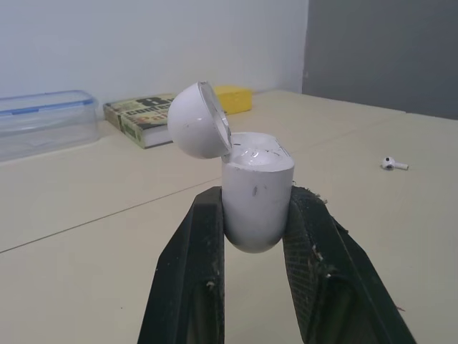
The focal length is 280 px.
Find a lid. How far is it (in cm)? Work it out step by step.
Location: (197, 125)
Opposite edges: (184, 90), (211, 158)
Span in the image = √((211 − 184)² + (158 − 90)²) = 73 px
Real span ≈ 2.0 cm
Depth = focal length × real span / span in the image = 280 × 2.0 / 73 = 7.7 cm
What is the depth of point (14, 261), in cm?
22.3
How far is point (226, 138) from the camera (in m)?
0.076
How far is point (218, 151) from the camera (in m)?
0.076
